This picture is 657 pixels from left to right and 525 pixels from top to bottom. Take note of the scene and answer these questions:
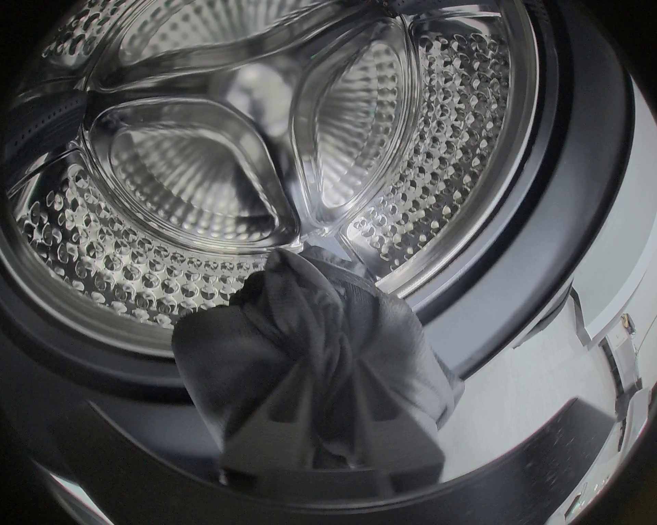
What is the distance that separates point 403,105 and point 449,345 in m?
0.32

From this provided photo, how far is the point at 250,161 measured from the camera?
205 millimetres

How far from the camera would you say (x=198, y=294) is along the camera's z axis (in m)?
0.20

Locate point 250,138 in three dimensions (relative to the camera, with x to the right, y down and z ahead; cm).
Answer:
(-9.7, -15.6, 18.5)

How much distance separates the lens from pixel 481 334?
95 millimetres

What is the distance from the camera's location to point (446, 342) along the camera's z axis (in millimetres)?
107

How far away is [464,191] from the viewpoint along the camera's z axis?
0.18m

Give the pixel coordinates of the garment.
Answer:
(308, 342)

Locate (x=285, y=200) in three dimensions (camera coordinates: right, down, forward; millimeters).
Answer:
(-67, -97, 269)

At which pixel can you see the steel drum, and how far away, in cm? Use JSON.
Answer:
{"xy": [205, 170], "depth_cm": 19.3}

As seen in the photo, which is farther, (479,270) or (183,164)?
(183,164)

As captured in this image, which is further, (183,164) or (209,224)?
(209,224)

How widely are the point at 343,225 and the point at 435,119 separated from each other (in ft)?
0.76

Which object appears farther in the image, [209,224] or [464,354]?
[209,224]

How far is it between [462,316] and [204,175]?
32.5 centimetres

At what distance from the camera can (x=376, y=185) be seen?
29.4cm

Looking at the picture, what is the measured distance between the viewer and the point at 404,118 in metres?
0.22

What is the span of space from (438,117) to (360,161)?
0.469 ft

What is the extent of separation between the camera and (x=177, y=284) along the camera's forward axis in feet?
0.62
